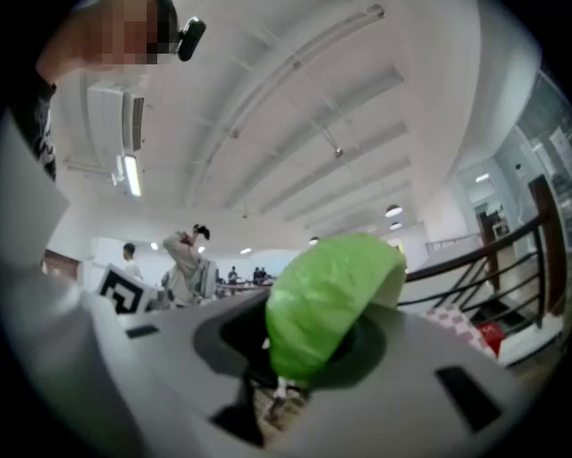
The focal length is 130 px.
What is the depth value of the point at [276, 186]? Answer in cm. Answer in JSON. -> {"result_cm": 428.0}
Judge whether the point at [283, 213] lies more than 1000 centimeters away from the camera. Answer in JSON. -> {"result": false}
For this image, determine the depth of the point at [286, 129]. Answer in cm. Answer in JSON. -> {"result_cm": 240.5}
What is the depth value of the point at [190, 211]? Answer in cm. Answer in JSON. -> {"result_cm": 403.0}
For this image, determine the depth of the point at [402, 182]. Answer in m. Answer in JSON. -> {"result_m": 3.982}
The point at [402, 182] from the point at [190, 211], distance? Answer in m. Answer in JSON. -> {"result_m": 7.694}
